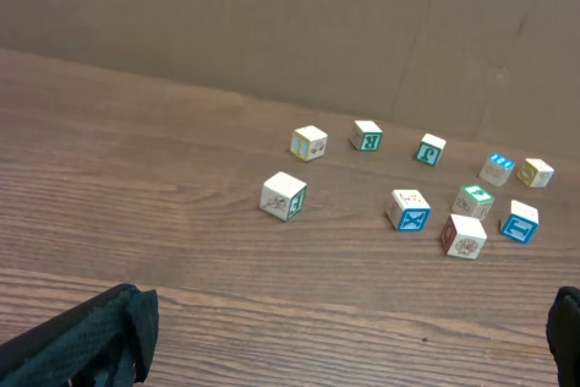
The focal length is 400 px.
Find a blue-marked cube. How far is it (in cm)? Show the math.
Pixel: (521, 222)
Edge pixels: (512, 238), (528, 205)
Size in pixels = √((528 − 512)² + (238 − 205)²) = 37 px
True size ≈ 4.0 cm
Distance = focal length × true size / size in pixels = 400 × 4.0 / 37 = 43.2 cm
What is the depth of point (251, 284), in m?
0.30
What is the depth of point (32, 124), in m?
0.41
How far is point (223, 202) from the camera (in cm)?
37.5
